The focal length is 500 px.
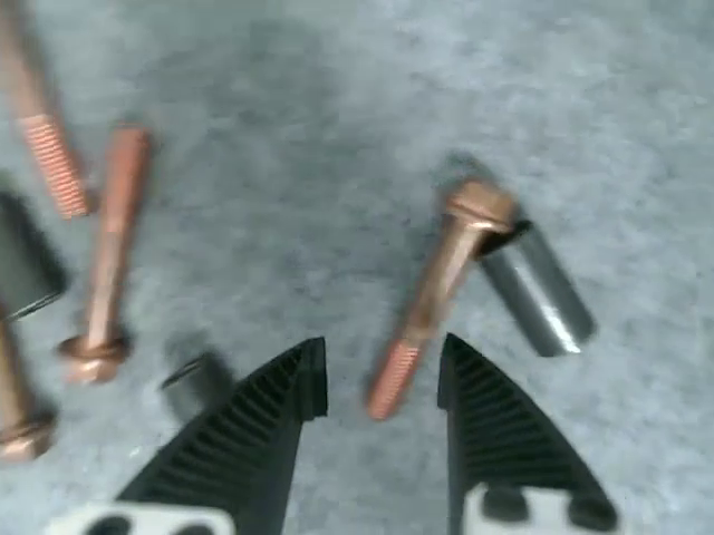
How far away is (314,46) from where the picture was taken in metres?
0.137

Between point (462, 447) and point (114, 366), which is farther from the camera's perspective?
point (114, 366)

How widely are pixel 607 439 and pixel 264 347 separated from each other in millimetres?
107

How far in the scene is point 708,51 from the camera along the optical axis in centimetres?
12.7

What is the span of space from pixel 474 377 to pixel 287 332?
6.5 centimetres

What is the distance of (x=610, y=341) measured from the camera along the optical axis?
0.475ft

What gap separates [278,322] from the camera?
0.154 meters

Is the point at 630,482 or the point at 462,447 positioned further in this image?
the point at 630,482

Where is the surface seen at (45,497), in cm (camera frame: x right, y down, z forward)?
(-11.0, 8.1, 17.9)

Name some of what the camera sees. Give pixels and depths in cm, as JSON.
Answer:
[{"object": "counter", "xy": [335, 99], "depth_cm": 13.9}, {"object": "loose sleeve", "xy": [536, 292], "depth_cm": 12.9}]

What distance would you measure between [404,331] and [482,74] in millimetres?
73

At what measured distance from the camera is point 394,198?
0.143 metres

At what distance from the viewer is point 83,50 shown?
0.145 metres

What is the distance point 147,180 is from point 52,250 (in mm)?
39

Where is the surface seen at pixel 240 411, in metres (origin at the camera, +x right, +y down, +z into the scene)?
(-0.023, 0.028, 0.100)

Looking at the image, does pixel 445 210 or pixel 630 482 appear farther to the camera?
pixel 630 482

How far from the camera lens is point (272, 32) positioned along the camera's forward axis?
0.138 m

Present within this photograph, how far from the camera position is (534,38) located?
0.131 m
